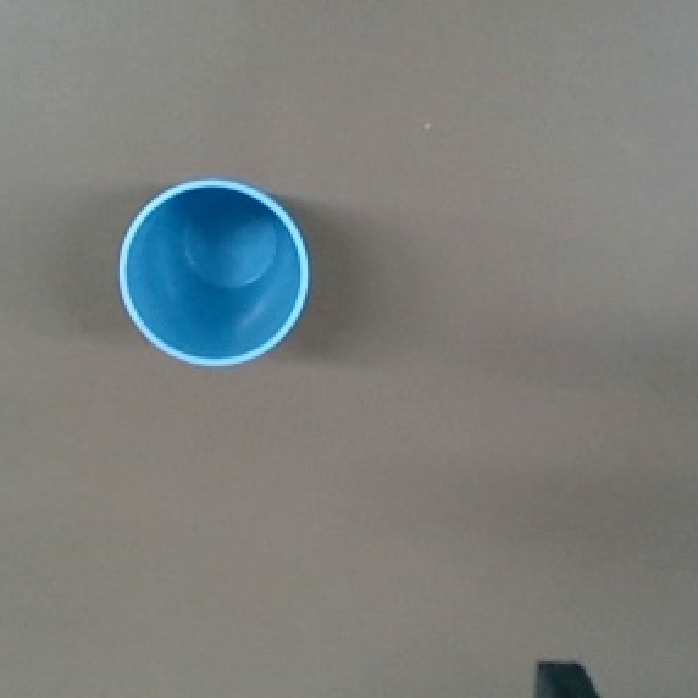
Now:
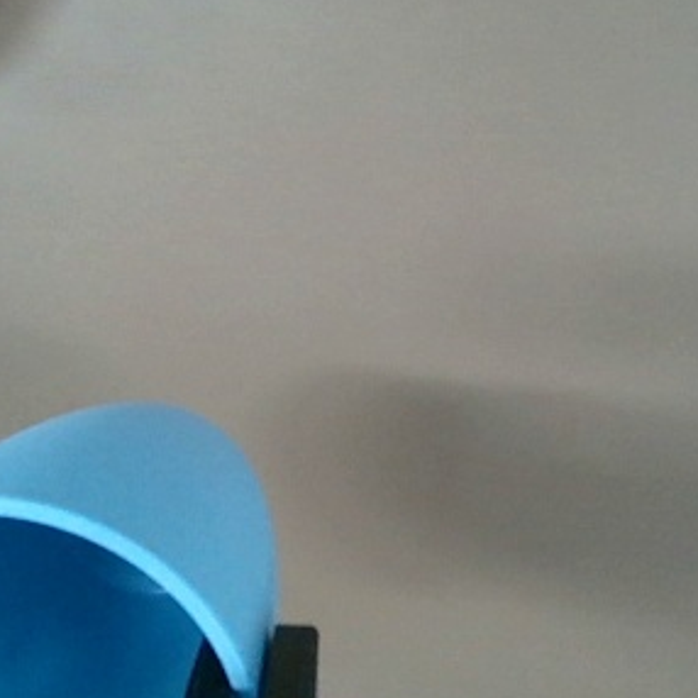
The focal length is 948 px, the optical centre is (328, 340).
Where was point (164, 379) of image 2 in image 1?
out of view
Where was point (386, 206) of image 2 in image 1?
[158, 48]
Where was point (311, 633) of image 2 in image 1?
on the gripper
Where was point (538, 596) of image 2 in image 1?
[284, 347]
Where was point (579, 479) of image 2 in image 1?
[308, 253]
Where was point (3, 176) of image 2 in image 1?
out of view
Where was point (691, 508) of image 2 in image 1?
[390, 273]
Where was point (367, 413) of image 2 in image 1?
hidden
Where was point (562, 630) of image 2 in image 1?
[304, 373]
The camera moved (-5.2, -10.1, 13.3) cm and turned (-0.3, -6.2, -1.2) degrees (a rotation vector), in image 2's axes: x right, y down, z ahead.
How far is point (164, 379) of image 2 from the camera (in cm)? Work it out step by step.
In image 1: out of view, so can't triangulate
Estimated depth ~ 37.3 cm
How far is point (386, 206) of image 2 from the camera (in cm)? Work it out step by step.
In image 1: (158, 48)
Lens distortion: small
Without the rotation = (158, 48) rotated by (0.3, 6.2, 1.2) degrees = (268, 44)
Disparity in y = 44 - 206 = -162 px
Pixels from centre = 44 - 340 = -296 px
Depth = (focal length * move down - pixels from centre * move ahead) / disparity = (948 * (-10.1) - (-296) * 13.3) / (-162) = (-9574.8 - (-3936.8)) / (-162) = -5638 / (-162) = 34.8 cm
